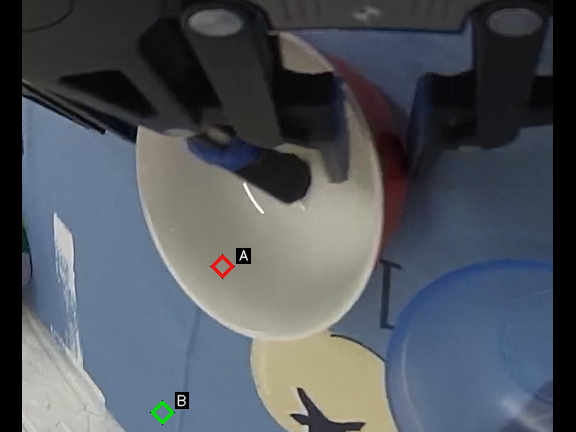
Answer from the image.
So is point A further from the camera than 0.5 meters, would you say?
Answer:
No
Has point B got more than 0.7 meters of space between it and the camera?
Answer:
No
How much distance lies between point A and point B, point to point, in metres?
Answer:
Around 0.264 meters
